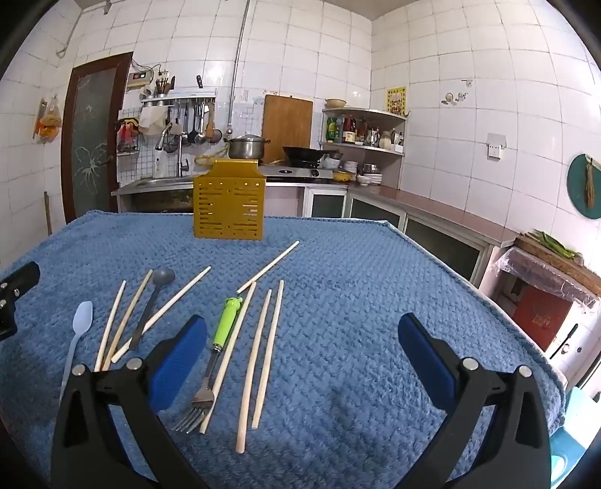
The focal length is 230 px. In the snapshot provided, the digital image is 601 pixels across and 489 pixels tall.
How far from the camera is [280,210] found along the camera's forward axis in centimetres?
147.9

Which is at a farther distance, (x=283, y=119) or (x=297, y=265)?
(x=283, y=119)

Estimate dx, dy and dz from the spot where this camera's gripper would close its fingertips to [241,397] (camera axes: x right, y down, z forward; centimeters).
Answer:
(-5.1, 8.9, 3.0)

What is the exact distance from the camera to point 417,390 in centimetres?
16.9

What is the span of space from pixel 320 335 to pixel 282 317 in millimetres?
51

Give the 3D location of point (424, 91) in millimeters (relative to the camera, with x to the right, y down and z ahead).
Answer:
(990, -1249, 1343)

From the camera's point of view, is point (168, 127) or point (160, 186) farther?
point (168, 127)

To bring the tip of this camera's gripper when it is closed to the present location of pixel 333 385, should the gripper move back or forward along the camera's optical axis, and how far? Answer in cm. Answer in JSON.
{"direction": "forward", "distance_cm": 5.1}

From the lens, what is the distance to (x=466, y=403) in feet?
0.137

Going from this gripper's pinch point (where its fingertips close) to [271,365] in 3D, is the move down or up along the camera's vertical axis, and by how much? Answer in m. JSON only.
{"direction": "down", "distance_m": 0.074}

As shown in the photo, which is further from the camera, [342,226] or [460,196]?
[460,196]

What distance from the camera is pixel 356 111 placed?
65.09 inches

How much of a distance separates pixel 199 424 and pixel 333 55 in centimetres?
249.4

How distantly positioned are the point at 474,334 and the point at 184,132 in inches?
71.78

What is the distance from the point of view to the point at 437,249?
972 mm

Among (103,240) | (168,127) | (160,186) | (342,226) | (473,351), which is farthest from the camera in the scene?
(168,127)

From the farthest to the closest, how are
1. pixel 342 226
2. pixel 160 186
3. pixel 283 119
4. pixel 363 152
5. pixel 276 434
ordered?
pixel 363 152, pixel 283 119, pixel 160 186, pixel 342 226, pixel 276 434

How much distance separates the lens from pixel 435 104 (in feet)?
4.255

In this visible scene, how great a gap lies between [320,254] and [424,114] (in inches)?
67.66

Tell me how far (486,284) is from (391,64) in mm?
2064

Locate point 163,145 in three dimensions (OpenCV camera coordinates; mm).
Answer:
(-1022, -756, 1383)

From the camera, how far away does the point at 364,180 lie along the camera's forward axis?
69.73 inches

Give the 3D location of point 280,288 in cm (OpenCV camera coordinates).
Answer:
(-2.9, 5.7, 31.6)

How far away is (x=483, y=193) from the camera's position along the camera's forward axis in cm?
111.0

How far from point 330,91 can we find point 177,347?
227.1 centimetres

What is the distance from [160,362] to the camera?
6.3 cm

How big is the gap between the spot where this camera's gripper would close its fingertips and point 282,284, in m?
0.201
